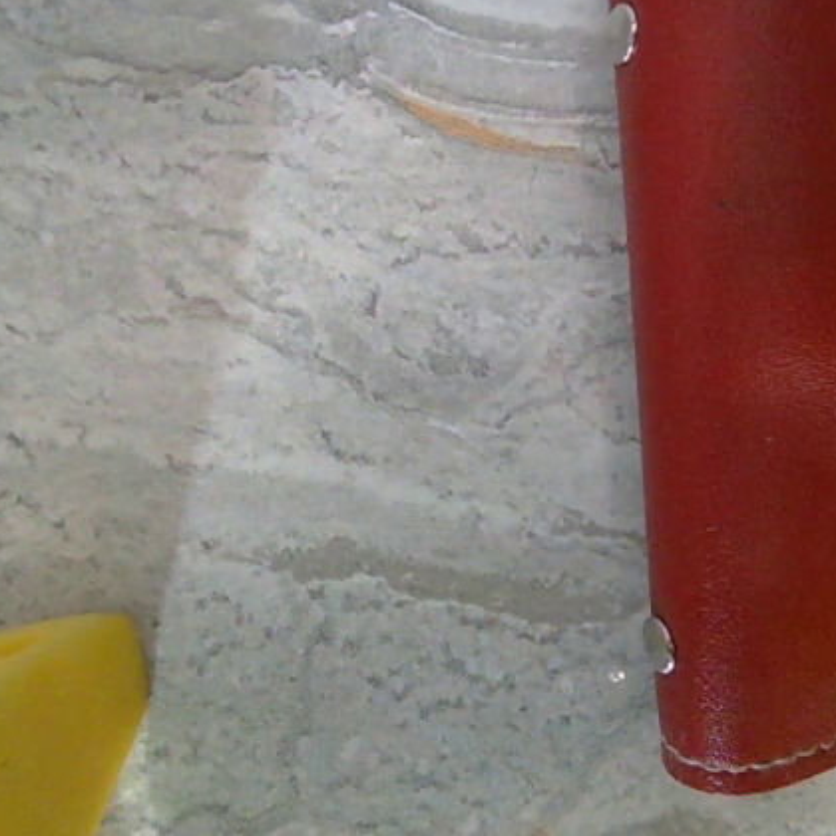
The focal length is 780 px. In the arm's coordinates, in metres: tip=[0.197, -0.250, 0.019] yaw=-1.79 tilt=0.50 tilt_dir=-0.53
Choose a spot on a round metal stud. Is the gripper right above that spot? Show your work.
Round metal stud: pixel (661, 651)
Where the gripper would land: (511, 635)
Offset right in the picture ≈ 0.016 m
Offset up in the picture ≈ 0.000 m
Picture right, in the arm's axes = (cos(yaw), sin(yaw)) = (cos(-1.79), sin(-1.79)) = (-0.217, -0.976)
Picture up, in the arm's axes = (-sin(yaw), cos(yaw)) = (0.976, -0.217)
Move = offset right × picture right + offset up × picture up = 0.016 × (-0.217, -0.976) + 0.000 × (0.976, -0.217) = (-0.003, -0.016) m
New position = tip + move = (0.197, -0.250) + (-0.003, -0.016) = (0.194, -0.266) m
Distance to move = √((-0.003)² + (-0.016)²) = 0.016 m
Lined up (within 0.02 m)? 0.016 < 0.02, so yes
